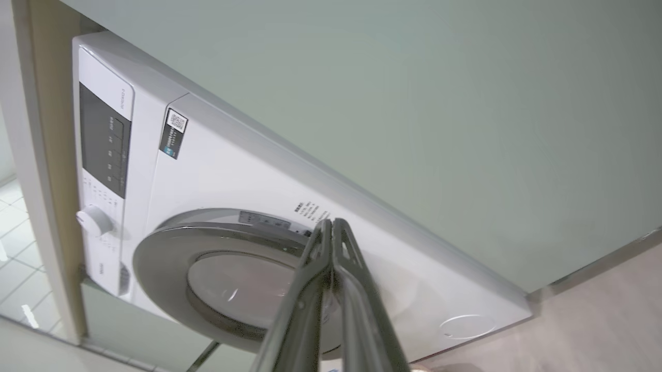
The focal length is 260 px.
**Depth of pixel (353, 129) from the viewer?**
313 mm

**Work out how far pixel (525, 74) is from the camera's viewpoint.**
255 mm

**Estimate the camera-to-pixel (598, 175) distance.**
313 mm

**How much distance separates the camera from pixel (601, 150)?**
293 mm

